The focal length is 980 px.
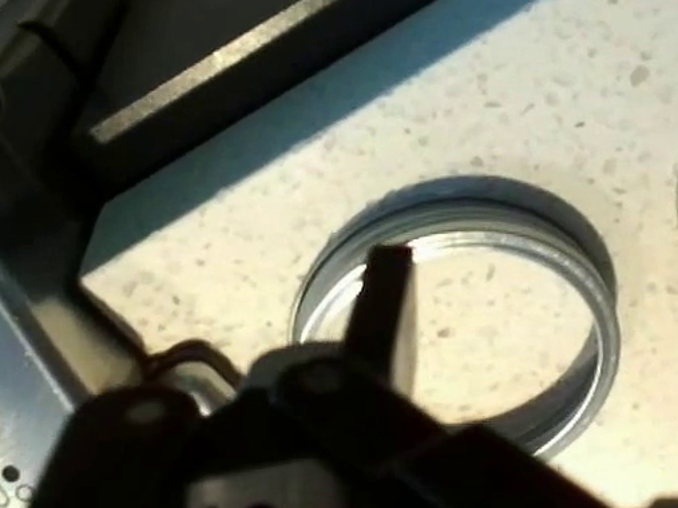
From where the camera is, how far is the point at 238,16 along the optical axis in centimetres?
28.6

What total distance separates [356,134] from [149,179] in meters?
0.071

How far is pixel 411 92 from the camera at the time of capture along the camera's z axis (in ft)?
0.761

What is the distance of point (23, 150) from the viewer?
0.898ft

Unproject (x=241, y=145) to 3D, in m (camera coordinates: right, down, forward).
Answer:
(-0.025, -0.029, 0.260)

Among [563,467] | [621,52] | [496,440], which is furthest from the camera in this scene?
[563,467]

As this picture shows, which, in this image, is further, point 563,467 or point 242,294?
point 563,467

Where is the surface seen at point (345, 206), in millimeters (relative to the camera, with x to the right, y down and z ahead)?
(2, -12, 247)

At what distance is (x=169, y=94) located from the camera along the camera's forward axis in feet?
0.908

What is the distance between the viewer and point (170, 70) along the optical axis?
0.281m

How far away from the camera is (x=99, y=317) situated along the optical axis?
10.36 inches

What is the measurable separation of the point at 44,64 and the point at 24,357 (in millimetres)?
108

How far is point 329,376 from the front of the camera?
0.383 feet

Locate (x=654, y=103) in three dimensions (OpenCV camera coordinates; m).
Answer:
(0.079, -0.038, 0.236)

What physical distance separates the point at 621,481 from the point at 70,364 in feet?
0.550

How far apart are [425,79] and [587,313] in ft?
0.280

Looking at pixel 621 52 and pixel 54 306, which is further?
pixel 54 306

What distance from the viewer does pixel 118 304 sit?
10.25 inches

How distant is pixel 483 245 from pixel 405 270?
0.103 m

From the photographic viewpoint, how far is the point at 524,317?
0.269m

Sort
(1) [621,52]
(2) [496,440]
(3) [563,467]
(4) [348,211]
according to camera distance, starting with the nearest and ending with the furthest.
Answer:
(2) [496,440] < (1) [621,52] < (4) [348,211] < (3) [563,467]

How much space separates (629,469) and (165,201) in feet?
0.530

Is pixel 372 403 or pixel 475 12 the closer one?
pixel 372 403
